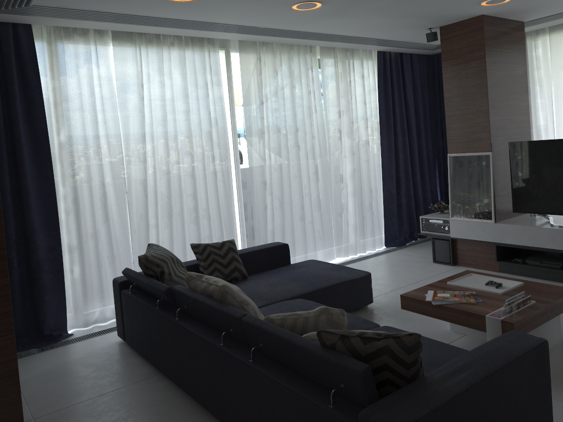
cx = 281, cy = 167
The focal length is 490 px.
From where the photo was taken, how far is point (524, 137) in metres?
5.16

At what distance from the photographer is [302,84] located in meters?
5.59

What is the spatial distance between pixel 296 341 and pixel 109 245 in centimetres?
273

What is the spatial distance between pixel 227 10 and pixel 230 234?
7.42 feet

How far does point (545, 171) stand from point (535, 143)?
0.90 ft

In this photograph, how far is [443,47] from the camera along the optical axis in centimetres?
511

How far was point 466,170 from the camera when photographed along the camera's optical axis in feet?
16.4

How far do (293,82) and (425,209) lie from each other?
9.25ft

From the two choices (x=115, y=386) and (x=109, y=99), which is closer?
(x=115, y=386)

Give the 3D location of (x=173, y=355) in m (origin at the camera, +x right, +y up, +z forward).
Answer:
(-0.65, -1.14, 2.94)

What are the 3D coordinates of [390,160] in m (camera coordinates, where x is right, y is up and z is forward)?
(1.43, 0.09, 6.36)

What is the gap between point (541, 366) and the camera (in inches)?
81.0

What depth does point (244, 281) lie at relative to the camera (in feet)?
13.3

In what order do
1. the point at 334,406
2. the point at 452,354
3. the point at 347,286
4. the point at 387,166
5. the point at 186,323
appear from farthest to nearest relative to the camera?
the point at 387,166
the point at 347,286
the point at 186,323
the point at 452,354
the point at 334,406

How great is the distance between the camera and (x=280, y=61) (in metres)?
5.36

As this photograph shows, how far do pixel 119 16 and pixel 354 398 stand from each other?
327 centimetres

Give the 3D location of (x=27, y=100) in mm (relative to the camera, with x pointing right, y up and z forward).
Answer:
(-2030, 539, 3878)

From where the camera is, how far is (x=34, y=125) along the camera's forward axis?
390cm

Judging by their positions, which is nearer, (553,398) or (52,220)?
(553,398)

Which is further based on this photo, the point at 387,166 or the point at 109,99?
the point at 387,166

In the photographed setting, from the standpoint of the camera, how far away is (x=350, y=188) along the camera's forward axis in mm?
5994

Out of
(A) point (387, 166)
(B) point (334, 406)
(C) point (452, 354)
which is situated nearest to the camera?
(B) point (334, 406)

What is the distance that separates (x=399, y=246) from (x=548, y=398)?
14.0 feet
